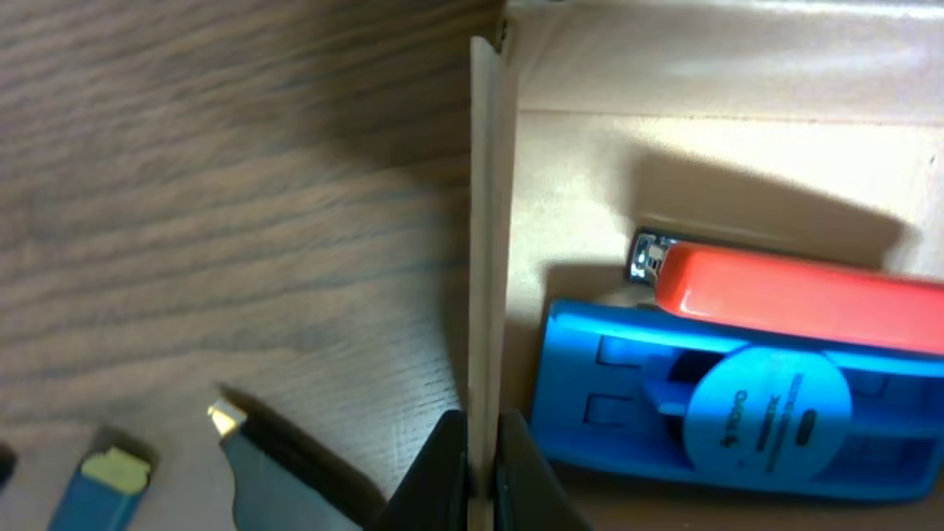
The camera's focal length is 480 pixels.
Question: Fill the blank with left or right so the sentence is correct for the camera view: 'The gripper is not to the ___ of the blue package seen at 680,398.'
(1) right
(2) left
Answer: 1

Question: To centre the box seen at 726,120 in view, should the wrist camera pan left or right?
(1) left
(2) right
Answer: 2

